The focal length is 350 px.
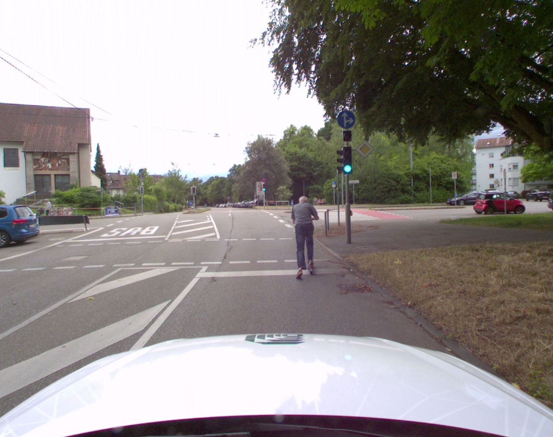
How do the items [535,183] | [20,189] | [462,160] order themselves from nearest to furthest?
1. [20,189]
2. [462,160]
3. [535,183]

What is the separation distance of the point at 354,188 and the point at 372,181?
7.87 ft

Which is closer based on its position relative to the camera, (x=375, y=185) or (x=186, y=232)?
(x=186, y=232)

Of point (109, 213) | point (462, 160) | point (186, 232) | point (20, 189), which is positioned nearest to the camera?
point (186, 232)

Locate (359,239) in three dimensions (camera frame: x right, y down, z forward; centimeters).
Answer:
(281, 70, 1219)

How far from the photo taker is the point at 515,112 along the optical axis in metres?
11.8

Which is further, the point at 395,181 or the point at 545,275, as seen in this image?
the point at 395,181

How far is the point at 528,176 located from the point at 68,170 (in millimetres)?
66776

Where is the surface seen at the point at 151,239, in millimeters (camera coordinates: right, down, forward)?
(-4940, 805, 13988)

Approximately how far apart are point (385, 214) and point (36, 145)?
39.5m

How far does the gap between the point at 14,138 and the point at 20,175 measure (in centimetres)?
423

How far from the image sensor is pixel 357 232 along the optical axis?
1448 cm

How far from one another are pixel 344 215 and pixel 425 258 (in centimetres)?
1912

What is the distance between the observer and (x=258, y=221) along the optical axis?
21602 mm

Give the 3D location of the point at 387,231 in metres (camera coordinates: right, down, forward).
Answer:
(4.45, 0.49, 14.45)

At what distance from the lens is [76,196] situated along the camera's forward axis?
34663mm

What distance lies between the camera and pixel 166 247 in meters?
11.7

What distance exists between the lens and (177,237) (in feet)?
47.2

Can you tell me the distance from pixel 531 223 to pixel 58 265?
1583cm

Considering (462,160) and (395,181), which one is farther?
(462,160)

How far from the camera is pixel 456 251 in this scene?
7.34 meters

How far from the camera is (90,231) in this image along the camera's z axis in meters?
18.3

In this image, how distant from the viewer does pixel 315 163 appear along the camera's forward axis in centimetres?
6101
